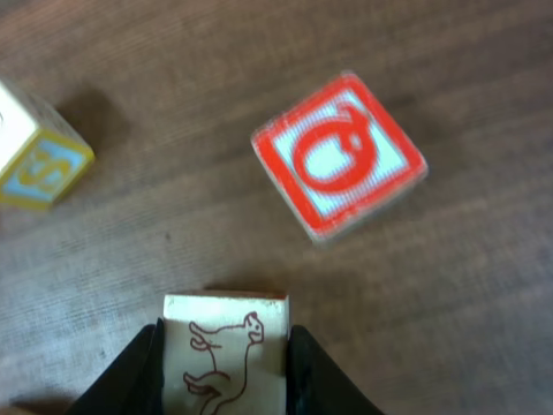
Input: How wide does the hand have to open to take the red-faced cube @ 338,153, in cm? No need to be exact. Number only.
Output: 3
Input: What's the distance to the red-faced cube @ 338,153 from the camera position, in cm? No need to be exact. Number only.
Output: 9
